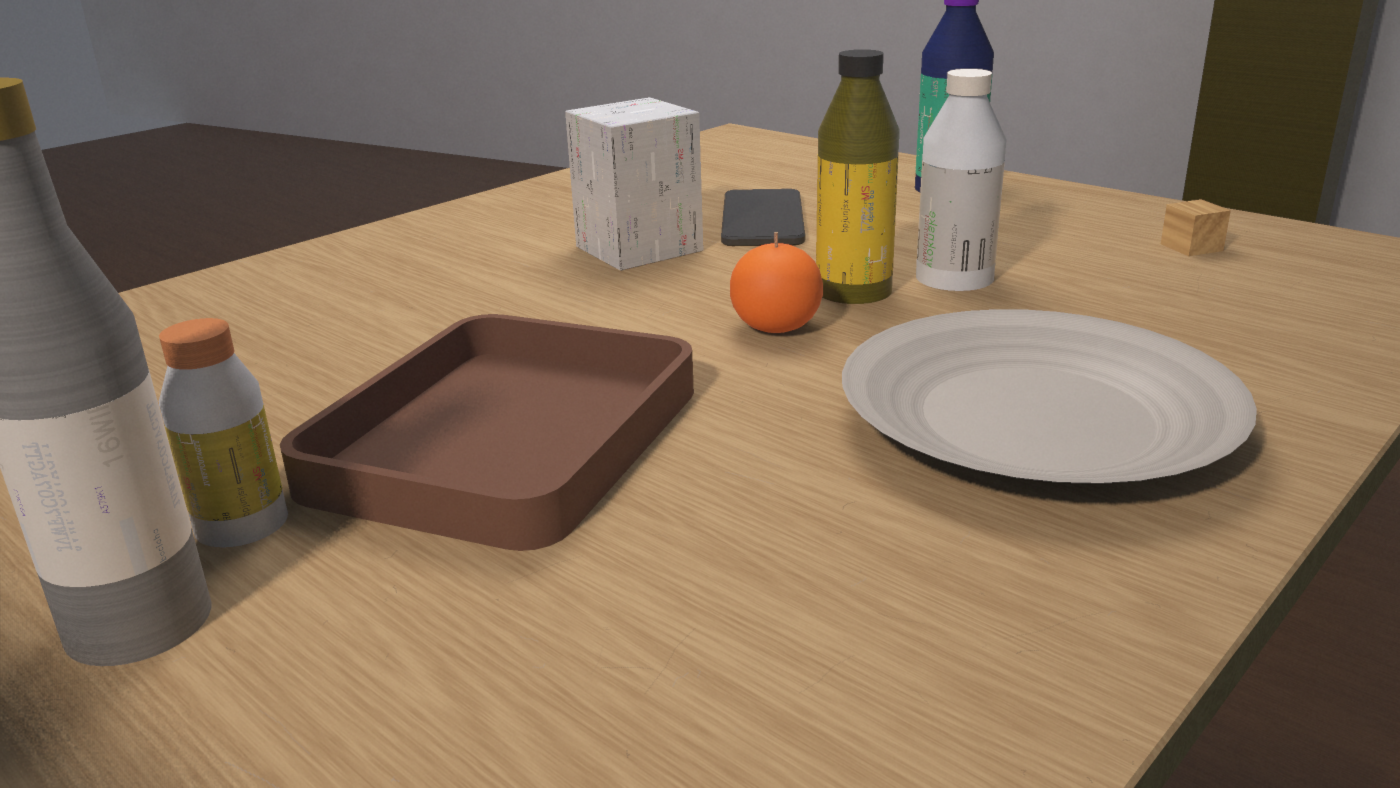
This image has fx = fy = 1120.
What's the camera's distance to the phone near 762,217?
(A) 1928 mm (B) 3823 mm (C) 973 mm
(C) 973 mm

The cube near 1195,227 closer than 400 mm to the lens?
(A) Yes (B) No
(B) No

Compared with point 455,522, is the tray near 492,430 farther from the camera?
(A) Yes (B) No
(A) Yes

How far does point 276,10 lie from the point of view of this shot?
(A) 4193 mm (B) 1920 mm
(A) 4193 mm

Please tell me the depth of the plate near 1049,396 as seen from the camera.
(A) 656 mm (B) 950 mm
(A) 656 mm

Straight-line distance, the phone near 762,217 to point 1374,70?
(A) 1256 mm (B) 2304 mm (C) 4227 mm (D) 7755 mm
(B) 2304 mm

